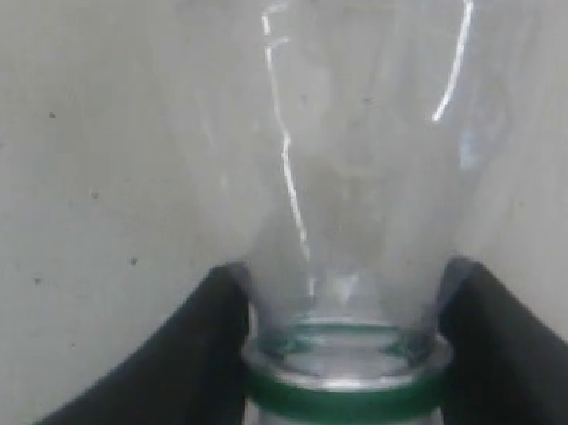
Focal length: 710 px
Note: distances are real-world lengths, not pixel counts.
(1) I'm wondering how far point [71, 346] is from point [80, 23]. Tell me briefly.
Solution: distance from point [80, 23] to point [71, 346] is roughly 6.5 cm
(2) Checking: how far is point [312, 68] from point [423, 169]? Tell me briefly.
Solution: Point [312, 68] and point [423, 169] are 2.9 cm apart.
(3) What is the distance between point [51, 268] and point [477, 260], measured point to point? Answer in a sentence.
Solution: Measured point to point, point [51, 268] and point [477, 260] are 8.5 cm apart.
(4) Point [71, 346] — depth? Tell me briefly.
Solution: Looking through the camera, point [71, 346] is about 14.8 cm away.
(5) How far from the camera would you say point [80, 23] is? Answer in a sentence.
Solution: The estimated depth of point [80, 23] from the camera is 14.6 cm.
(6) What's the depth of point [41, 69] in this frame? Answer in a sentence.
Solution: The estimated depth of point [41, 69] from the camera is 14.7 cm.
